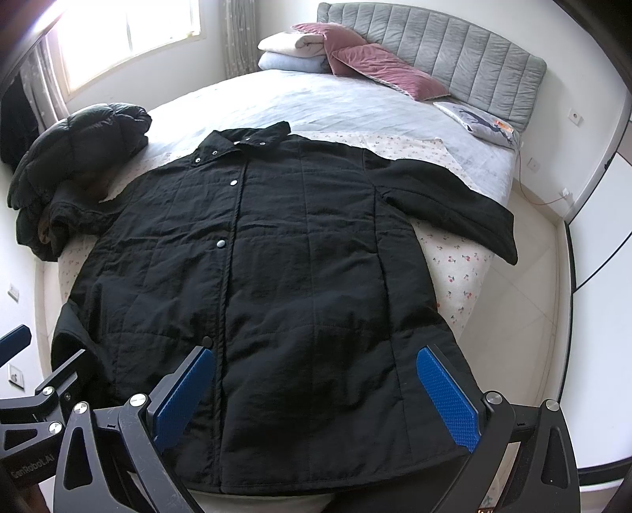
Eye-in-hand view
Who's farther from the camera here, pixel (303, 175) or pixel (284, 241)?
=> Pixel (303, 175).
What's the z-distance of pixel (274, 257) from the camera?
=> 0.360 m.
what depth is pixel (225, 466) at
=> 0.178 m.
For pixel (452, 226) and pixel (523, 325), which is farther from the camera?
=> Pixel (523, 325).
